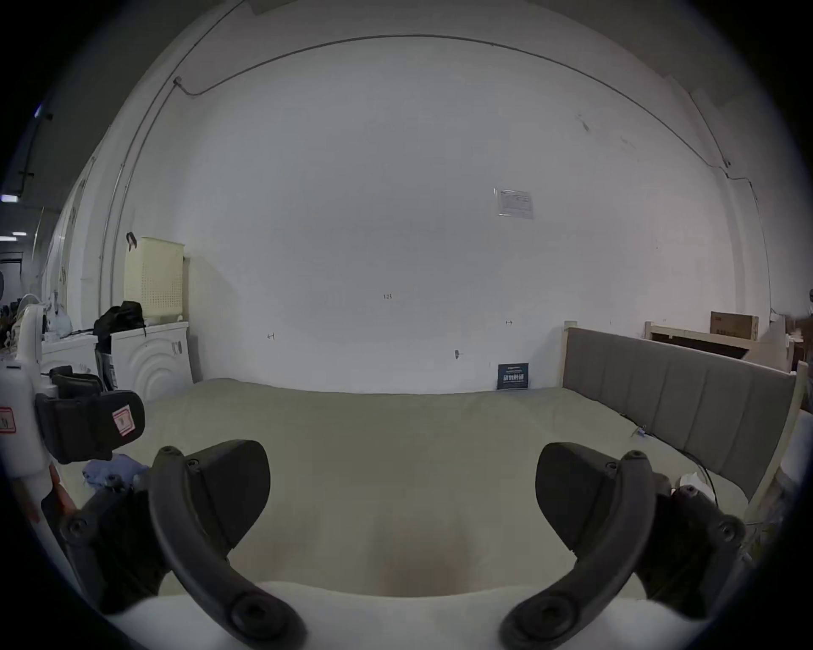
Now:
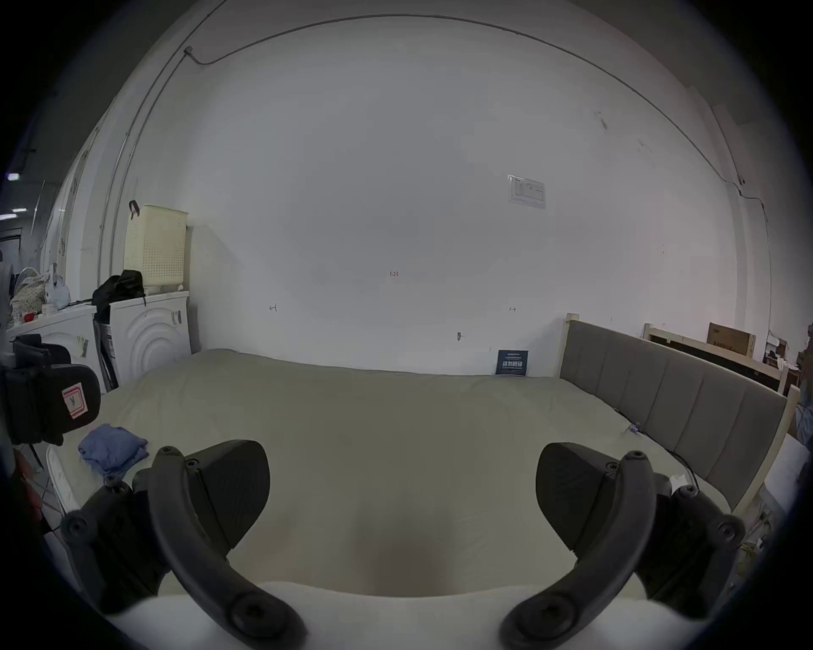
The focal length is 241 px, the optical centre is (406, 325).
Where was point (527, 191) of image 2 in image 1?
[515, 203]
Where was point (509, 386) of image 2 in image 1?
[511, 400]
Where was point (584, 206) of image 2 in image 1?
[572, 212]
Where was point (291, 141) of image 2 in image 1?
[280, 170]
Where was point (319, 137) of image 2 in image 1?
[308, 165]
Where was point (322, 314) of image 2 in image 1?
[319, 340]
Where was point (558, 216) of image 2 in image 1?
[548, 225]
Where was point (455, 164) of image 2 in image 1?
[441, 182]
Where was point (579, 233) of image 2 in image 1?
[569, 239]
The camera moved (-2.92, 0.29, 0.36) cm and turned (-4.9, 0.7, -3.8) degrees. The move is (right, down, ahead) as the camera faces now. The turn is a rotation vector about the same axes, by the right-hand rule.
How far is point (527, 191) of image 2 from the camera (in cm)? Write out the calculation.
In image 1: (515, 203)
Lens distortion: too large to triangulate
Depth by eye: about 103.8 cm
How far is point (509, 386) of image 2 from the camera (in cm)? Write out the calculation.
In image 1: (511, 400)
Lens distortion: too large to triangulate
Depth by eye: about 98.7 cm
